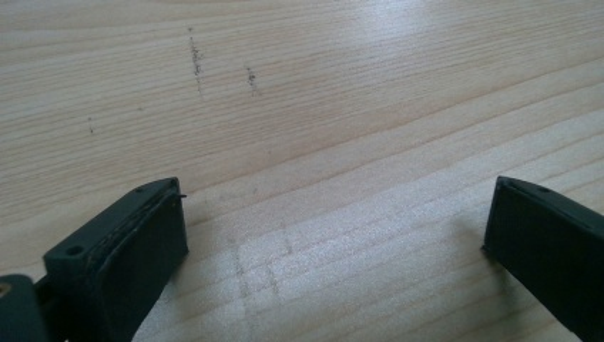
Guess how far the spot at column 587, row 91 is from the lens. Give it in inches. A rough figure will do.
about 5 inches

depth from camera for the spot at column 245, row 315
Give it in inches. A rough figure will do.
about 3 inches

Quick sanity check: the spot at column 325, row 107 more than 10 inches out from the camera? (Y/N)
N

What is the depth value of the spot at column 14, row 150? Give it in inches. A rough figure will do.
about 4 inches

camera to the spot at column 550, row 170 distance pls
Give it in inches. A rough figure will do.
about 4 inches

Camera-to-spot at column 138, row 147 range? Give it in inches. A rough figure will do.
about 4 inches

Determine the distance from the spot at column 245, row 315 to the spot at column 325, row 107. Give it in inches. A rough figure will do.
about 3 inches

